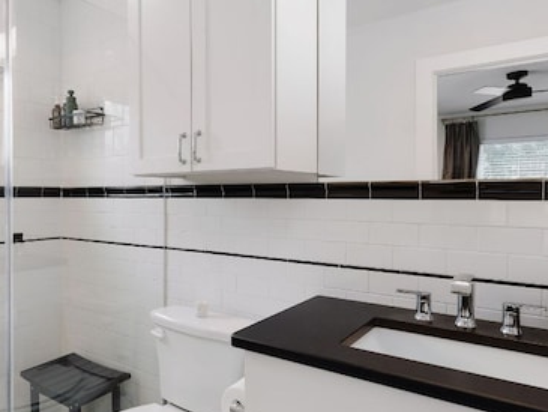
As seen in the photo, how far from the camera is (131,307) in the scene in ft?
6.74

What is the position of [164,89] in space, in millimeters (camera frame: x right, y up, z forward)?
(-419, 441, 1575)

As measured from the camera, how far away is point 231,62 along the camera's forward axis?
1.42 m

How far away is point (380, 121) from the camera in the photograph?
1.54 metres

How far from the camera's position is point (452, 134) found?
1.43m

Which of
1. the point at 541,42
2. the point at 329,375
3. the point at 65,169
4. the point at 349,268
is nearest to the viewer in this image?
the point at 329,375

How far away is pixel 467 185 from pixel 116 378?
1744mm

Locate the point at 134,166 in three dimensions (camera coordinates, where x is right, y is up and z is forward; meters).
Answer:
(-0.56, 0.16, 1.65)

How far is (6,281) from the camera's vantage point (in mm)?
1738

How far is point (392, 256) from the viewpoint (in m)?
1.53

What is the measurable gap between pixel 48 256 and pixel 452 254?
166cm

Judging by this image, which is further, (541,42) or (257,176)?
(257,176)

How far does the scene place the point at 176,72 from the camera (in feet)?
5.07

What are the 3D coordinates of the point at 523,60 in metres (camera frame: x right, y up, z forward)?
(0.68, 0.41, 1.35)

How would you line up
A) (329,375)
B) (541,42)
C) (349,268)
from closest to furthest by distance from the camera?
(329,375)
(541,42)
(349,268)

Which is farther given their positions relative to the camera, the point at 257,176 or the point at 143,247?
the point at 143,247

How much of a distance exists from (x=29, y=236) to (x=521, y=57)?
1931mm

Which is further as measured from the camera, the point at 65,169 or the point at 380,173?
the point at 65,169

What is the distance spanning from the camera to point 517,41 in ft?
4.47

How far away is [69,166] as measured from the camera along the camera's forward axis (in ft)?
6.50

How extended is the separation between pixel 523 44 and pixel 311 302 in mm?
995

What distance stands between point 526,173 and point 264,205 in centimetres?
85

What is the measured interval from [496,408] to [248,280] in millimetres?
1064
